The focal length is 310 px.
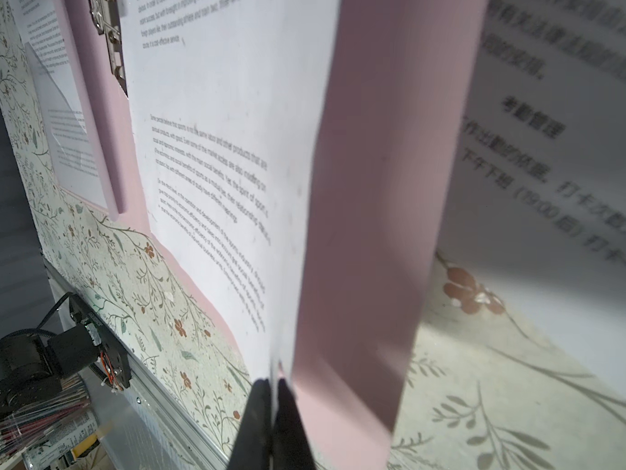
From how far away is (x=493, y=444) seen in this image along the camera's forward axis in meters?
0.133

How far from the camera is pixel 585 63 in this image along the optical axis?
8.5 cm

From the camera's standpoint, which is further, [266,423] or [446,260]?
[446,260]

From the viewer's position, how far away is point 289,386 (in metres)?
0.088

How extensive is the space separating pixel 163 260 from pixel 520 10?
267mm

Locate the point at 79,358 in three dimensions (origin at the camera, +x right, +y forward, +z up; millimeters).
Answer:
(-350, 426, -173)

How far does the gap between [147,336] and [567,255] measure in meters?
0.371

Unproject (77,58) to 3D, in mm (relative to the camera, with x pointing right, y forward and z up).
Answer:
(-179, 207, 127)

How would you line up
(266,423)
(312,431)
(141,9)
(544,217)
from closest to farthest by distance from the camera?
(266,423) < (544,217) < (141,9) < (312,431)

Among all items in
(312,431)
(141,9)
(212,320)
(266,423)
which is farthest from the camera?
(212,320)

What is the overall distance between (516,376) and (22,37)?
0.512 m

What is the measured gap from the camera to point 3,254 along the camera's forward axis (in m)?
0.559

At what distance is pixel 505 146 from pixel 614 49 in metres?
0.028

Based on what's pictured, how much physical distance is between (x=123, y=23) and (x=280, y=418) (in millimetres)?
219

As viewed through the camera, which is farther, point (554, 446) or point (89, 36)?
point (89, 36)

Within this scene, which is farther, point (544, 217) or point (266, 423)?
point (544, 217)

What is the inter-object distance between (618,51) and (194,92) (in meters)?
0.137

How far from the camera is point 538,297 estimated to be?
0.354ft

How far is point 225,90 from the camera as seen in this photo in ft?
0.363

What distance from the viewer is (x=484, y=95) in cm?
9.8

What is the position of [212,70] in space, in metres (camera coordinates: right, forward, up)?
(-0.040, 0.115, 0.061)

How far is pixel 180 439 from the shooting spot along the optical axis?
0.371 meters

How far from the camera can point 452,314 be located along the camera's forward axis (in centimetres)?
12.6
